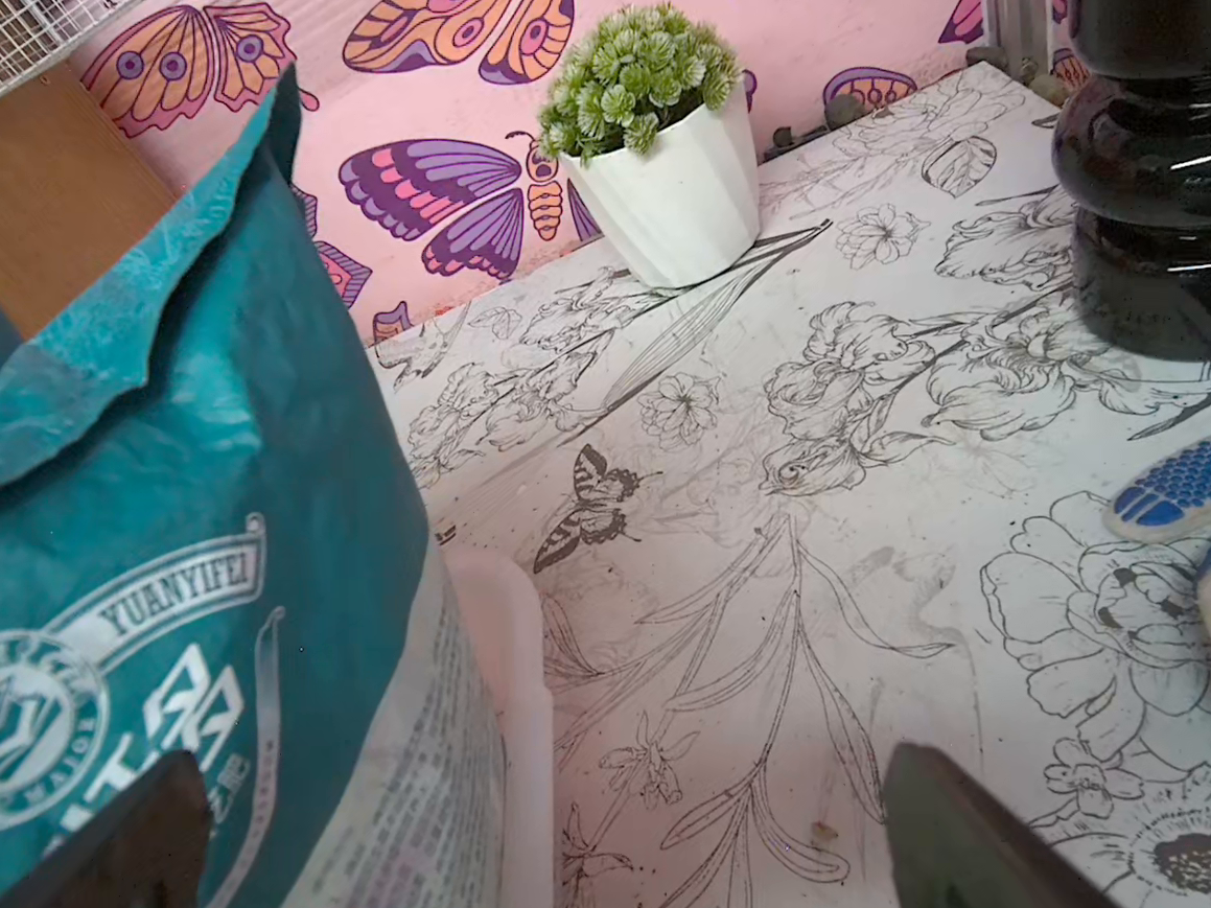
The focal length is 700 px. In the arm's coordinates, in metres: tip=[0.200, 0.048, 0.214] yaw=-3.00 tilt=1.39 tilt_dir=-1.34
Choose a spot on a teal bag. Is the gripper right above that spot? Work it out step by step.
Teal bag: pixel (131, 571)
Going straight down, the gripper lands: below the picture
Gap right in the picture ≈ -0.049 m
Gap up in the picture ≈ 0.023 m
Picture right, in the arm's axes = (cos(yaw), sin(yaw)) = (cos(-3.00), sin(-3.00)) = (-0.990, -0.141)
Picture up, in the arm's axes = (-sin(yaw), cos(yaw)) = (0.141, -0.990)
Move = gap right × picture right + gap up × picture up = -0.049 × (-0.990, -0.141) + 0.023 × (0.141, -0.990) = (0.052, -0.016) m
New position = tip + move = (0.200, 0.048) + (0.052, -0.016) = (0.252, 0.032) m
Length of the move = √(0.052² + (-0.016)²) = 0.054 m
Lined up (within 0.02 m)? 0.054 ≥ 0.02, so no
